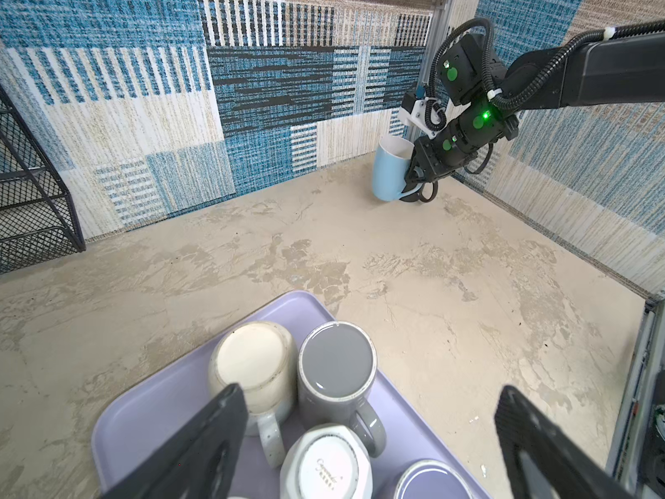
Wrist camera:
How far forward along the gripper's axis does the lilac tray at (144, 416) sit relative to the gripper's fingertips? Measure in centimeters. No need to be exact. 13 centimeters
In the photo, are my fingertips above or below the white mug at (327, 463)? above
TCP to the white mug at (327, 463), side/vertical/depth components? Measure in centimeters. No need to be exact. 3 centimeters left, 15 centimeters down, 6 centimeters forward
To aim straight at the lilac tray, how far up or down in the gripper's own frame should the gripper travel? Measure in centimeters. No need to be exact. 21 centimeters down
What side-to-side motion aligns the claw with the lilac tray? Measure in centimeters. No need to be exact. 25 centimeters left
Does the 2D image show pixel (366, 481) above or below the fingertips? below
